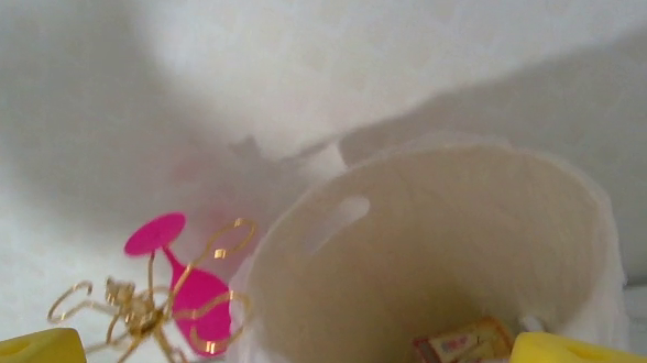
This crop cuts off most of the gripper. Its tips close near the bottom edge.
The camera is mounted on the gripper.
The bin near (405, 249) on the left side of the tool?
No.
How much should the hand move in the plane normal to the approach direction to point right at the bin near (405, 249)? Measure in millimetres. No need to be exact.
Right by 116 millimetres, then down by 186 millimetres.
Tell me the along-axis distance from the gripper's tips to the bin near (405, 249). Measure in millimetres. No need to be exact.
Roughly 331 millimetres.
